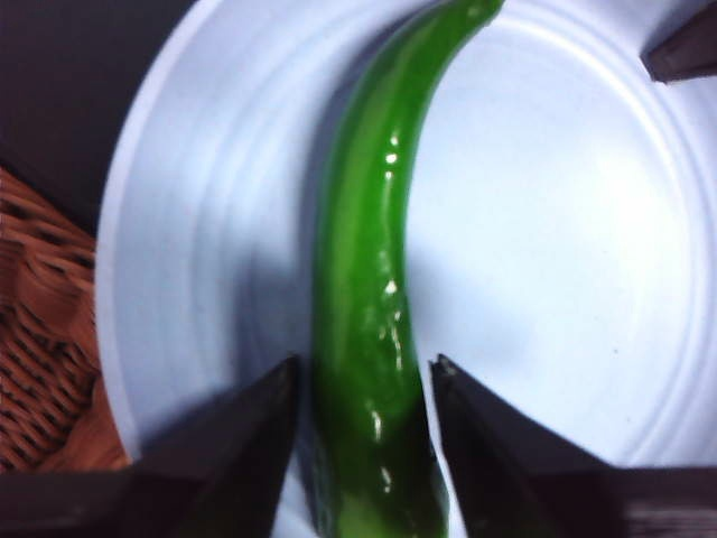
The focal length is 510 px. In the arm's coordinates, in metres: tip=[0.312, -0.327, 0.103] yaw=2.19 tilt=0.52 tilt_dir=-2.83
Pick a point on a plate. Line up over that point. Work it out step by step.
Plate: at (561, 247)
Going straight down, the gripper lands at: (366, 372)
Offset right in the picture ~ 0.069 m
Offset up in the picture ~ 0.039 m
Picture right, in the arm's axes = (cos(yaw), sin(yaw)) = (cos(2.19), sin(2.19)) = (-0.580, 0.814)
Picture up, in the arm's axes = (-sin(yaw), cos(yaw)) = (-0.814, -0.580)
Move = offset right * picture right + offset up * picture up = 0.069 * (-0.580, 0.814) + 0.039 * (-0.814, -0.580) = (-0.072, 0.034) m
Target = tip + move = (0.312, -0.327) + (-0.072, 0.034) = (0.240, -0.293) m
Length of the move = sqrt((-0.072)**2 + 0.034**2) = 0.080 m
Lined up to begin with (within 0.02 m)? 0.080 >= 0.02, so no
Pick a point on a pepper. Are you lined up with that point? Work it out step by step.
Pepper: at (379, 482)
Going straight down, the gripper lands at: (366, 372)
Offset right in the picture ~ 0.000 m
Offset up in the picture ~ -0.024 m
Picture right, in the arm's axes = (cos(yaw), sin(yaw)) = (cos(2.19), sin(2.19)) = (-0.580, 0.814)
Picture up, in the arm's axes = (-sin(yaw), cos(yaw)) = (-0.814, -0.580)
Move = offset right * picture right + offset up * picture up = 0.000 * (-0.580, 0.814) + (-0.024) * (-0.814, -0.580) = (0.020, 0.014) m
Target = tip + move = (0.312, -0.327) + (0.020, 0.014) = (0.332, -0.313) m
Length of the move = sqrt(0.020**2 + 0.014**2) = 0.024 m
Lined up (within 0.02 m)? 0.024 >= 0.02, so no
